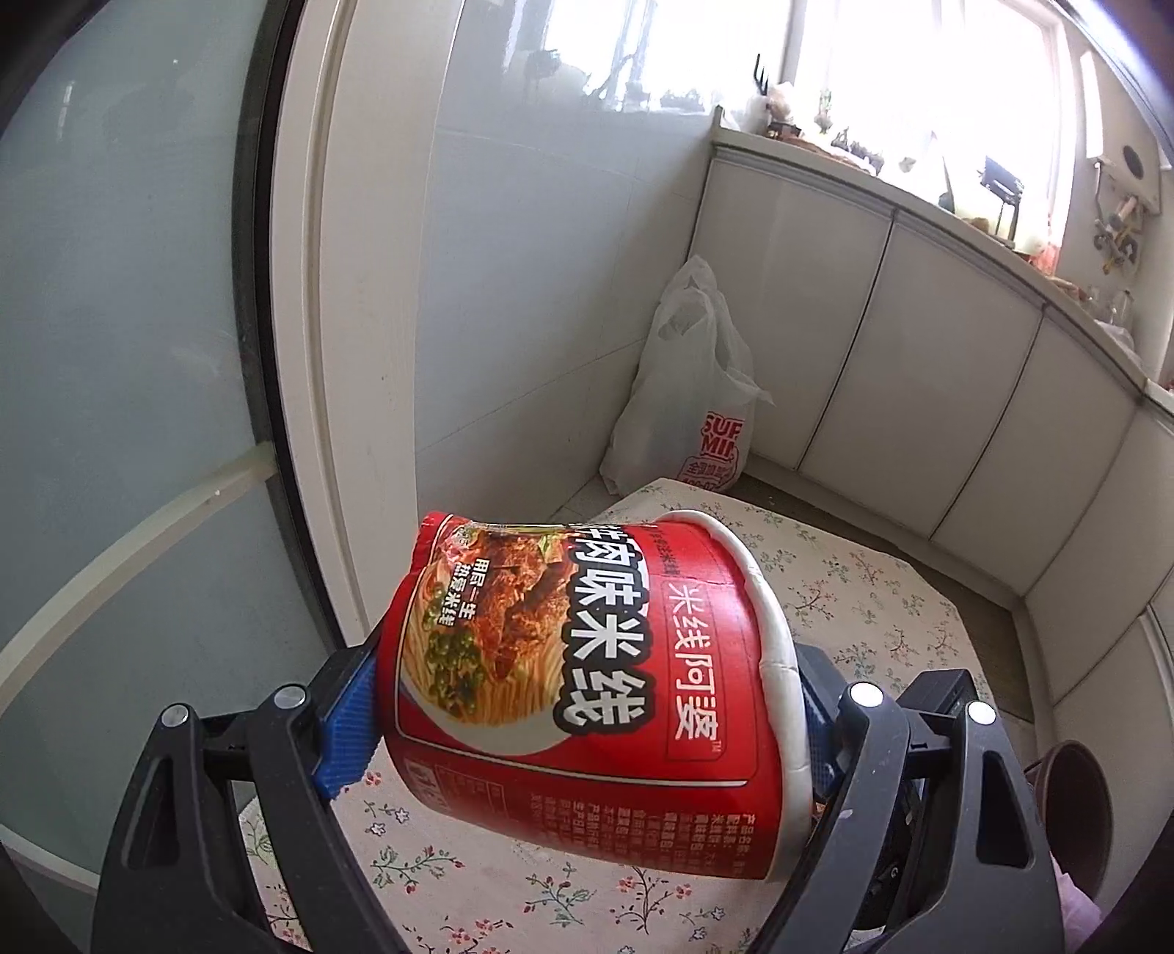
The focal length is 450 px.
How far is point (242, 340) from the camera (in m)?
0.130
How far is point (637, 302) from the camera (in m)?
0.742
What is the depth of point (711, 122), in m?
0.655
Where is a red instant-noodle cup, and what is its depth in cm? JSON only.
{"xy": [588, 661], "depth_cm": 7.8}
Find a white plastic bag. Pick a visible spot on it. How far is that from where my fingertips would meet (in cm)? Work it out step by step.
Where the fingertips would meet: pixel (578, 604), depth ≈ 13.1 cm
White plastic bag: pixel (691, 396), depth ≈ 79.6 cm
Forward = object depth − fingertip depth = 79.6 − 13.1 = 66.5 cm
Right of the fingertips ≈ 20.4 cm
Down from the fingertips ≈ -19.9 cm
Distance = √(forward² + right² + down²) = √(66.5² + 20.4² + (-19.9)²) = 72.3 cm
